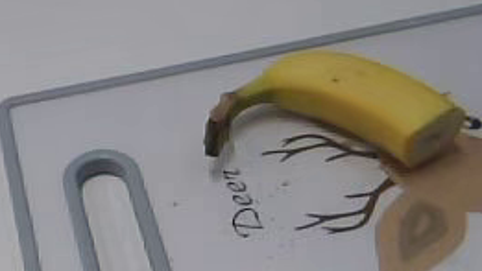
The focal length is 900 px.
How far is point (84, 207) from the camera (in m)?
0.46
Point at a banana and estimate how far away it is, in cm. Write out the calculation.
Location: (349, 93)
Endpoints: (220, 100), (462, 114)
Size in the image = √((462 - 220)² + (114 - 100)²) = 242 px
True size ≈ 11.6 cm
Depth = focal length · true size / size in the image = 900 · 11.6 / 242 = 43.1 cm
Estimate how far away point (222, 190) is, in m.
0.46
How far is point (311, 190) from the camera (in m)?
0.45
